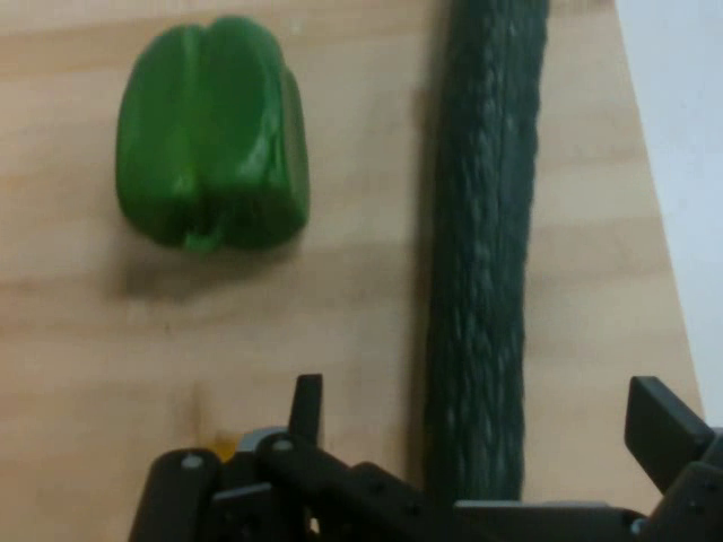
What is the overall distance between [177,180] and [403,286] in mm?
104

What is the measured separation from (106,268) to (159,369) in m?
0.05

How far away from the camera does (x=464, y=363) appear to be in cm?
25.9

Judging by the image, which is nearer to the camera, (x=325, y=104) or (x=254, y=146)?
(x=254, y=146)

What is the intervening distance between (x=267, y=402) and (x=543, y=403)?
114 mm

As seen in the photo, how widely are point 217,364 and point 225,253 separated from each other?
1.94 inches

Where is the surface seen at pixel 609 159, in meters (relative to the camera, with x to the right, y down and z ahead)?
(0.108, -0.049, 0.302)

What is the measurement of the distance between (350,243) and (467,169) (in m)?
0.06

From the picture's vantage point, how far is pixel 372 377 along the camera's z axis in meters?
0.29

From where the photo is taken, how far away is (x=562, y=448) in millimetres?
275

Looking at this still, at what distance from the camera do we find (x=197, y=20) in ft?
1.09

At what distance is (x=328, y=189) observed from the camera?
0.31 metres

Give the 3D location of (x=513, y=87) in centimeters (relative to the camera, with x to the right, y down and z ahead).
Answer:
(6.4, -7.8, 29.1)

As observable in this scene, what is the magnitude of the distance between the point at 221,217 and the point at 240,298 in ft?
0.16

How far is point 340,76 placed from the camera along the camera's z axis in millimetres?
320

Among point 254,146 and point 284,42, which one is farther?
point 284,42

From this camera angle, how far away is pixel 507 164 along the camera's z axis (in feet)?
0.93

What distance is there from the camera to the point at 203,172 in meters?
0.25

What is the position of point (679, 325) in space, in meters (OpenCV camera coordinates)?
(0.130, 0.023, 0.284)

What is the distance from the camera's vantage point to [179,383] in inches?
11.51
